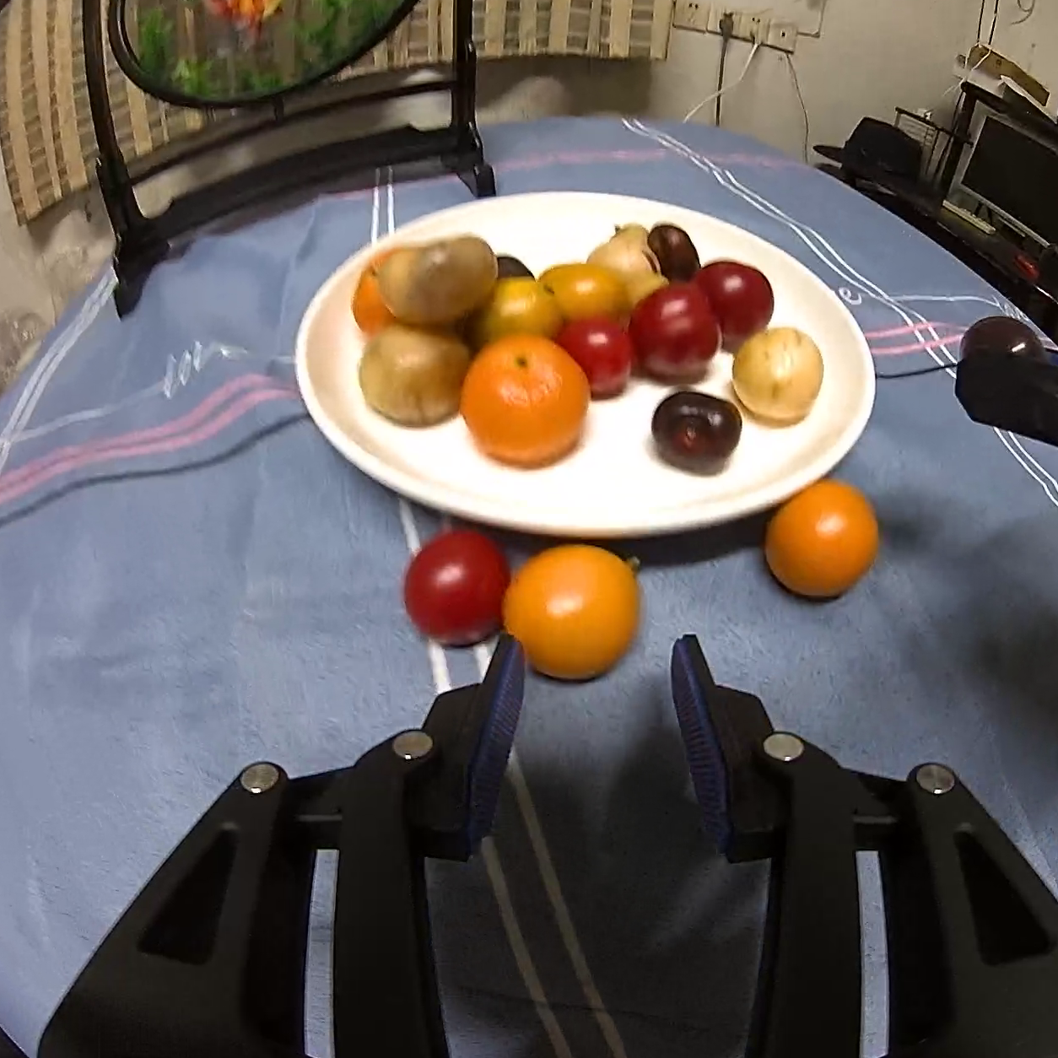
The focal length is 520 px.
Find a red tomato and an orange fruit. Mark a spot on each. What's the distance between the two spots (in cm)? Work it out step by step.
Red tomato: at (456, 580), depth ≈ 13.3 cm
Orange fruit: at (526, 397), depth ≈ 16.4 cm
Difference across the image ≈ 5.7 cm
Depth difference = 16.4 − 13.3 = 3.1 cm
Distance = √(difference across the image² + depth difference²) = √(5.7² + 3.1²) = 6.5 cm
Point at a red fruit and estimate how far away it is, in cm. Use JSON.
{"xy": [677, 337], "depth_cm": 19.5}
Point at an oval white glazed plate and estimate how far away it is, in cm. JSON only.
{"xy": [611, 488], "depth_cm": 18.0}
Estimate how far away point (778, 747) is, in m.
0.077
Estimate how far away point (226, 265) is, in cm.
28.8
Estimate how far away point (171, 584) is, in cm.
14.5
